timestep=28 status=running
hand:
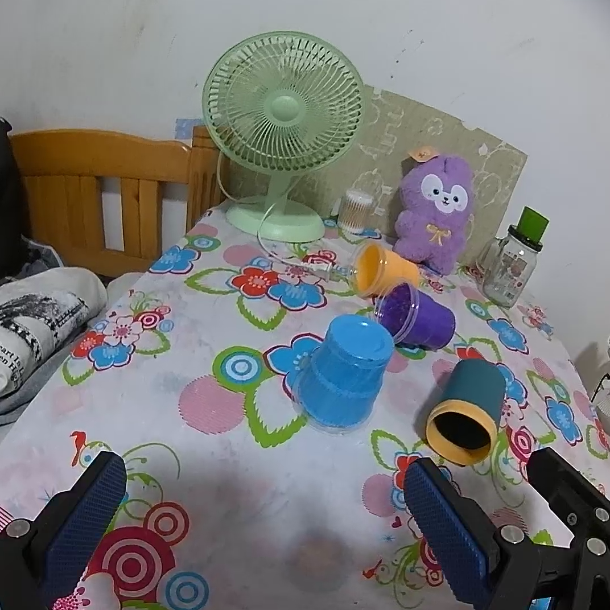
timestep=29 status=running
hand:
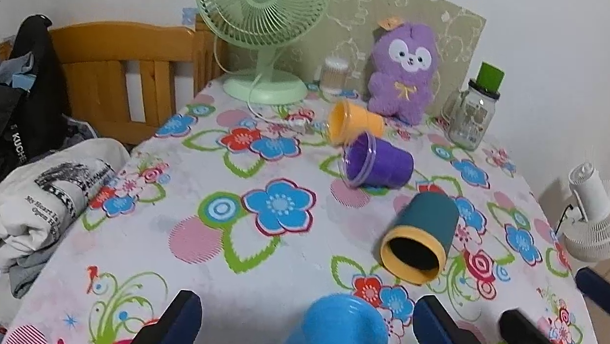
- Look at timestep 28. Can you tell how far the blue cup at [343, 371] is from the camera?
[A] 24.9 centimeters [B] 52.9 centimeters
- A
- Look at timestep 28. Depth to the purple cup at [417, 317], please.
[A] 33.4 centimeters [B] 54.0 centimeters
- A
